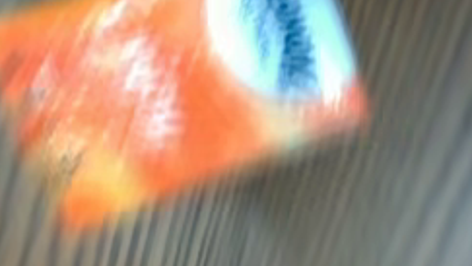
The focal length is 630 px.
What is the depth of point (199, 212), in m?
0.17
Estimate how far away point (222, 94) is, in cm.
15.6
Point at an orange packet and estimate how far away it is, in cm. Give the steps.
Position in the image: (171, 74)
Opposite edges: (22, 143), (334, 0)
Size in pixels = sqrt((334 - 22)^2 + (143 - 0)^2) = 343 px
Actual size ≈ 8.7 cm
Depth = focal length * actual size / size in pixels = 630 * 8.7 / 343 = 16.0 cm
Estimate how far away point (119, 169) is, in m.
0.17
